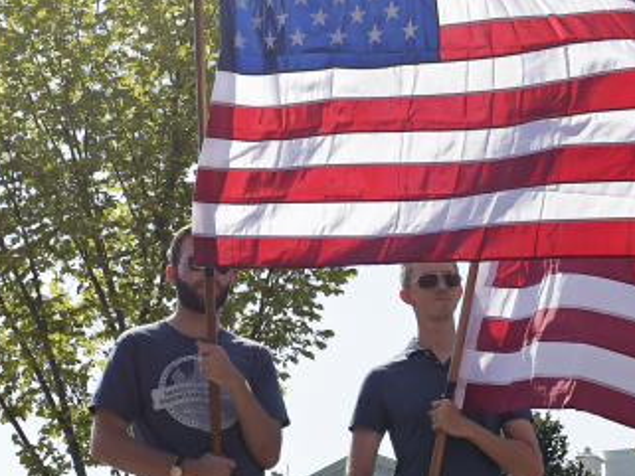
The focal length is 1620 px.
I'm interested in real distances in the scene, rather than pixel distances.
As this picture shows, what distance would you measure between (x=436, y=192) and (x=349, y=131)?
388 mm

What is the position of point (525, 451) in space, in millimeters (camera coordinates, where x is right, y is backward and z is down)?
(815, -6334, 838)

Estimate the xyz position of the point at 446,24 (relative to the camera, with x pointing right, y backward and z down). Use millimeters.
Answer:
(460, -5909, -763)

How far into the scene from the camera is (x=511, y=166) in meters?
5.51

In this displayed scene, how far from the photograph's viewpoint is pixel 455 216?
17.7ft

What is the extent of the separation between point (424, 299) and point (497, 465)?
80cm

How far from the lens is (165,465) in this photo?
5.79 m

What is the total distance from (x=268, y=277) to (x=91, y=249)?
2.18m

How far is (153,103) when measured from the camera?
1922cm

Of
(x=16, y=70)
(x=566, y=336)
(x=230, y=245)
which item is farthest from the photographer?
(x=16, y=70)

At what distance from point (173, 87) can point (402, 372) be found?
13.2 metres

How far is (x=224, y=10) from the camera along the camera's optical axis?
19.0ft

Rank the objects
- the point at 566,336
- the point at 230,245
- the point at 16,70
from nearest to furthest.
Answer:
the point at 230,245
the point at 566,336
the point at 16,70

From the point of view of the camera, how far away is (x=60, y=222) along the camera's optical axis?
19.1m

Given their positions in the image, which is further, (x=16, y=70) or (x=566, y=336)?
(x=16, y=70)

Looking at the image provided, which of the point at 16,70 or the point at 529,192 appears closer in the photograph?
the point at 529,192

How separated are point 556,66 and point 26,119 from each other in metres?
14.2

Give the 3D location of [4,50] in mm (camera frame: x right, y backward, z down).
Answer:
(-3618, -18829, -2168)

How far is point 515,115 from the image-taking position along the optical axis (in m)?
5.67

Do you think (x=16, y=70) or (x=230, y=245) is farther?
(x=16, y=70)

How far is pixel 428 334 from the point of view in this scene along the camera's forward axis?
6775 millimetres

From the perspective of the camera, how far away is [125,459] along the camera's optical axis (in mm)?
5806

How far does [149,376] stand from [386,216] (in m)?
1.24
